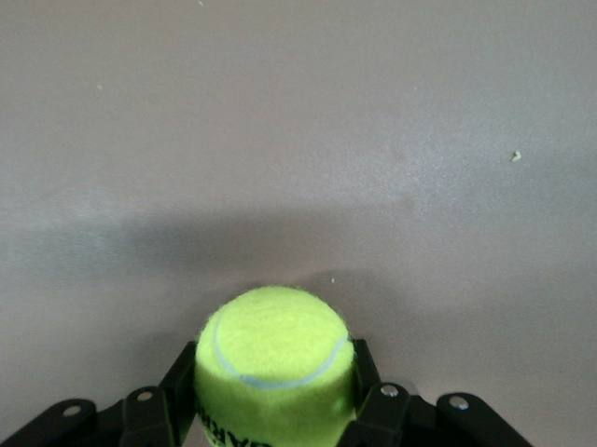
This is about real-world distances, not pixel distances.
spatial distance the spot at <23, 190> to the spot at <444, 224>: 9 inches
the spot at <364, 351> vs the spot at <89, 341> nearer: the spot at <364, 351>
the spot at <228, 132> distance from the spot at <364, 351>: 5 inches
